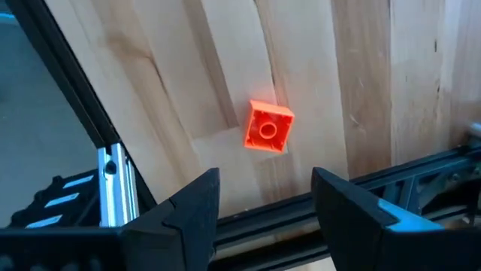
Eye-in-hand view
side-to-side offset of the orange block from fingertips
10 millimeters to the right
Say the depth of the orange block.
187 millimeters
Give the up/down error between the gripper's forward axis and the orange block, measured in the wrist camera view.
3 millimeters up
